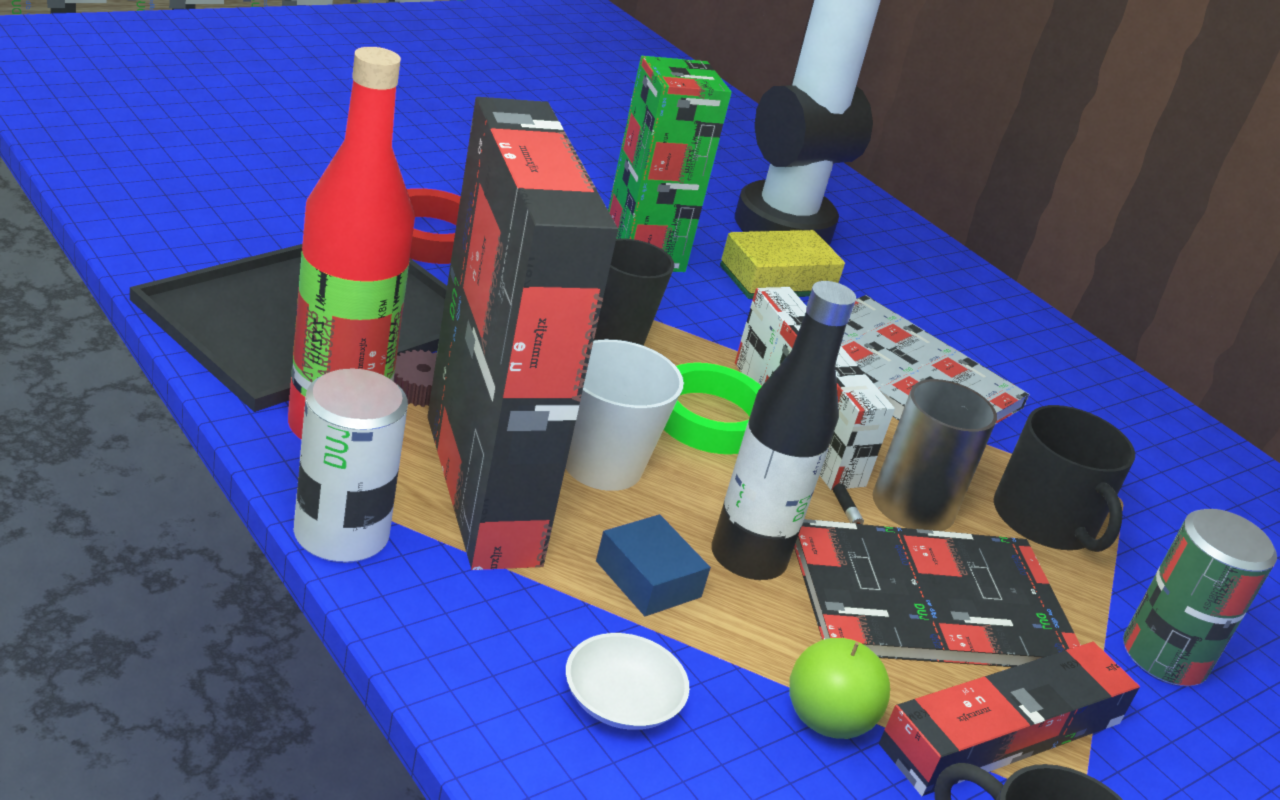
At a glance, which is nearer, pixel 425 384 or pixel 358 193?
pixel 358 193

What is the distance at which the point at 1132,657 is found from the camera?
1.068m

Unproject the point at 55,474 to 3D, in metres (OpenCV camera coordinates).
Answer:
(-0.882, 0.112, 2.168)

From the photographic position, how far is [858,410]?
113.0 cm

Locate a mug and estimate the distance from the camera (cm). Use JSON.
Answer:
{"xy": [933, 454], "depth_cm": 111.3}

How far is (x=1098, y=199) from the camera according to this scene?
4.815 ft

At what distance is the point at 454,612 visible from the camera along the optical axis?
968 mm

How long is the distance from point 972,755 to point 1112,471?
1.036 feet

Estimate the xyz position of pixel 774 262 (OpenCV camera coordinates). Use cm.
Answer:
(13.1, -13.4, 140.3)

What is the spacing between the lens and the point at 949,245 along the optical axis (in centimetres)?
161.3

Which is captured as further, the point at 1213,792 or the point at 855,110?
the point at 855,110

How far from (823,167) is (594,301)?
0.652 meters

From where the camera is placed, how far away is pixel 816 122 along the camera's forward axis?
143.9 cm

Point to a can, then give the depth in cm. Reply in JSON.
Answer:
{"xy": [1199, 596], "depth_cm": 101.4}

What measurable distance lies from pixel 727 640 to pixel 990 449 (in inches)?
15.46

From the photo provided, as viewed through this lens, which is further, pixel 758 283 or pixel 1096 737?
pixel 758 283

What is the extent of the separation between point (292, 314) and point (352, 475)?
324 mm

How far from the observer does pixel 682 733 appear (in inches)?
36.22

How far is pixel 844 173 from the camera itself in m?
1.720
